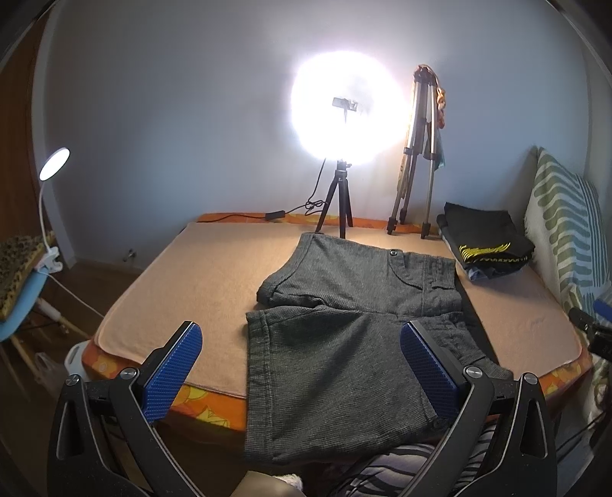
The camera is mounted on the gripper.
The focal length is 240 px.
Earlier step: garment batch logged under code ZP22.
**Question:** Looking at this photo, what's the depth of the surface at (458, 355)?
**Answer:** About 29.7 cm.

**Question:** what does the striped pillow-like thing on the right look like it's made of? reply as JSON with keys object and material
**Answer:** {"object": "striped pillow-like item", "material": "fabric"}

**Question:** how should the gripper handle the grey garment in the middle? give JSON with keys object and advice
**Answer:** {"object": "grey garment", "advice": "pinch it by an edge, lift slowly and smooth out wrinkles before folding"}

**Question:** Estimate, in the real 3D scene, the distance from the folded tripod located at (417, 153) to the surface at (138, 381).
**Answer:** ~70.9 cm

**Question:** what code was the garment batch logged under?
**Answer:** Batch code ZP22

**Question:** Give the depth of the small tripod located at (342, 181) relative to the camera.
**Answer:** I'd say 58.2 cm.

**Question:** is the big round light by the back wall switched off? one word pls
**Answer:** No

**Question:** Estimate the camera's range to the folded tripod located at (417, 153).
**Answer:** 55.9 cm.

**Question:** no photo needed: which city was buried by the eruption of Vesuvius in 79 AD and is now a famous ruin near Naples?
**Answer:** It was Pompeii.

